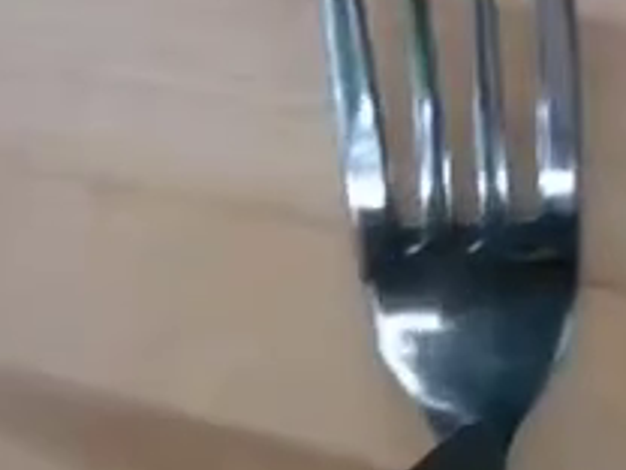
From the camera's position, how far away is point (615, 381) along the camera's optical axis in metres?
0.117

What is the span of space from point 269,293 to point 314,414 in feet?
0.054

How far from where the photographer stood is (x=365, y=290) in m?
0.122

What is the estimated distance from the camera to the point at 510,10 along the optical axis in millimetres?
115

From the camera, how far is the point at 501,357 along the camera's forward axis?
0.387ft

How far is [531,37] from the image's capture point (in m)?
0.114

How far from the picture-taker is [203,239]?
12.6cm

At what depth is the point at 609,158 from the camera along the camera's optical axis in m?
0.114

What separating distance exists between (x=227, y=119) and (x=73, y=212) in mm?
23

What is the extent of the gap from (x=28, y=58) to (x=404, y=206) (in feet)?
0.161

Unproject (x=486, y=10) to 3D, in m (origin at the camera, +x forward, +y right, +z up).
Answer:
(0.115, 0.021, 0.026)

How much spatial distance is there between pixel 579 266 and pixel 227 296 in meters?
0.044

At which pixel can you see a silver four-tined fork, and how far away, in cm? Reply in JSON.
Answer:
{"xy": [474, 305], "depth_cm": 11.8}

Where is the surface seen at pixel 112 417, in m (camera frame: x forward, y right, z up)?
(0.131, -0.025, -0.024)

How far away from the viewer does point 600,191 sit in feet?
0.377
